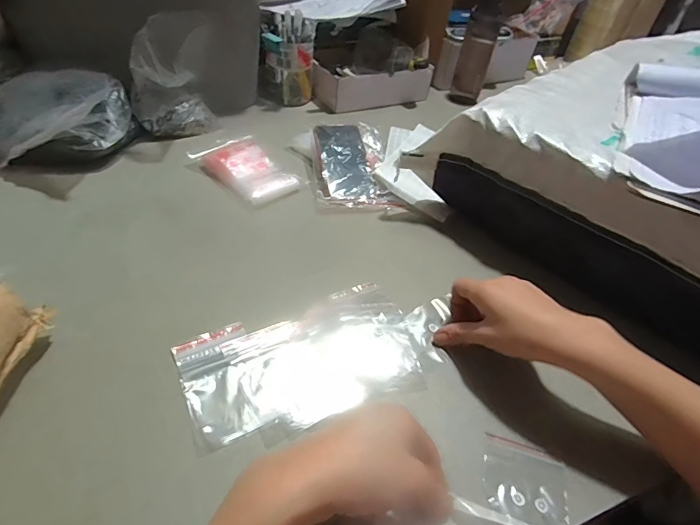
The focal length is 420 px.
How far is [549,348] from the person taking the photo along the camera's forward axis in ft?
1.14

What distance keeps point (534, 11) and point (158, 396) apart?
4.122ft

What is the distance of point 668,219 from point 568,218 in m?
0.09

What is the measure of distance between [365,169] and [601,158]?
312 mm

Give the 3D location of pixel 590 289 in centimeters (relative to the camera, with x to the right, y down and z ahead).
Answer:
(29.8, 3.4, 51.5)

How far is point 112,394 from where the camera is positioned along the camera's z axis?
14.05 inches

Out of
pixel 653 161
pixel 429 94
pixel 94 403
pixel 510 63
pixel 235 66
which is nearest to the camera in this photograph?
pixel 94 403

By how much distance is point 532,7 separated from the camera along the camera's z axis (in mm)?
1099

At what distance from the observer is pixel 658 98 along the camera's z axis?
51.5cm

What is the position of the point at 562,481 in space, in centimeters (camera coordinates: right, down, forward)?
(17.8, 18.4, 34.8)

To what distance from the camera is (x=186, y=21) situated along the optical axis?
1.925 feet

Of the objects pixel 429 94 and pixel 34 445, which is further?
pixel 429 94

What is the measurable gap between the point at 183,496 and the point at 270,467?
11.9 cm

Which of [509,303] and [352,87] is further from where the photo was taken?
[352,87]

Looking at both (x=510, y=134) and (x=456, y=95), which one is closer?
(x=510, y=134)

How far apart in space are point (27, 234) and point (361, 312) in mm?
398

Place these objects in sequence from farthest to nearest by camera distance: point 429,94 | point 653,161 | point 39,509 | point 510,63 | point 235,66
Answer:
point 510,63 → point 429,94 → point 235,66 → point 653,161 → point 39,509

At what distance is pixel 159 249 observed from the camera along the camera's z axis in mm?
495

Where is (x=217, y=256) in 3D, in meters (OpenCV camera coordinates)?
(-0.162, -0.007, 0.506)

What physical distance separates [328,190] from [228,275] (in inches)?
7.96

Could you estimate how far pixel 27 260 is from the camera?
449 mm

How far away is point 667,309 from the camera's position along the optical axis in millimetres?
453

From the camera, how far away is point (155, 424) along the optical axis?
0.34m
